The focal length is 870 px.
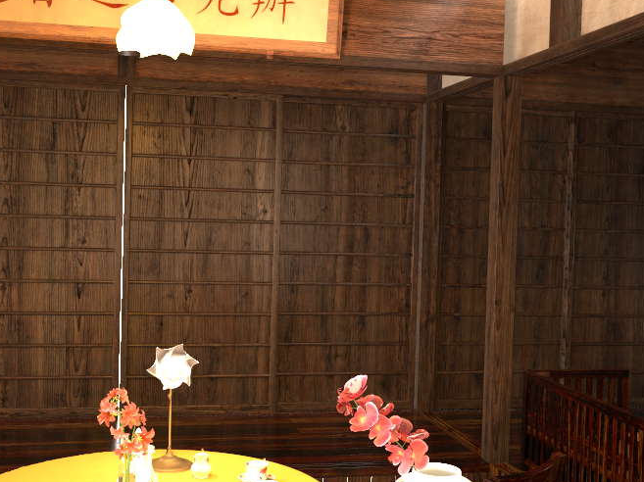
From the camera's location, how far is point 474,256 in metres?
5.76

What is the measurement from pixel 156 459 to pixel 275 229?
2.22m

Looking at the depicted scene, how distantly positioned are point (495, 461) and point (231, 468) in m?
1.70

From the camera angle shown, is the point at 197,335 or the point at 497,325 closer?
the point at 497,325

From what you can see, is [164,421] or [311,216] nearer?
[164,421]

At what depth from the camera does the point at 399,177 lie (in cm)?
564

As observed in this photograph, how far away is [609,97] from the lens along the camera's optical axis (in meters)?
5.87

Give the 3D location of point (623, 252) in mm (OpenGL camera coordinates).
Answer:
(2056, -77, -5964)

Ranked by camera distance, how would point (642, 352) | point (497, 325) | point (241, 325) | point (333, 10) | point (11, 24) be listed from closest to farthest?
point (11, 24)
point (333, 10)
point (497, 325)
point (241, 325)
point (642, 352)

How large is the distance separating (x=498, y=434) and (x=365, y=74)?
7.75 feet

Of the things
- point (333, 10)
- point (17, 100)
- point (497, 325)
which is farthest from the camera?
point (17, 100)

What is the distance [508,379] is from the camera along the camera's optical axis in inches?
178

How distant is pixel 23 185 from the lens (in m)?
5.09

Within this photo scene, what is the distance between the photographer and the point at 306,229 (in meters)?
5.52

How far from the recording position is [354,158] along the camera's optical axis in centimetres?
557

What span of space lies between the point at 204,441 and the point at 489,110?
2.80 metres

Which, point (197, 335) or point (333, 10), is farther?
point (197, 335)

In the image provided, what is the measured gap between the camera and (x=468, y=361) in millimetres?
5795

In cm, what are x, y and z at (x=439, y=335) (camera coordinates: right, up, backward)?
(77, -62, -574)

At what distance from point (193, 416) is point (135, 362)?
48 cm

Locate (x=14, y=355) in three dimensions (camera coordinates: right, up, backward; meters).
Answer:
(-1.82, -0.68, -5.12)

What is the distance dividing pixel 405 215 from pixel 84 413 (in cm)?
235

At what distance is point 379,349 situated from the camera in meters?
5.66
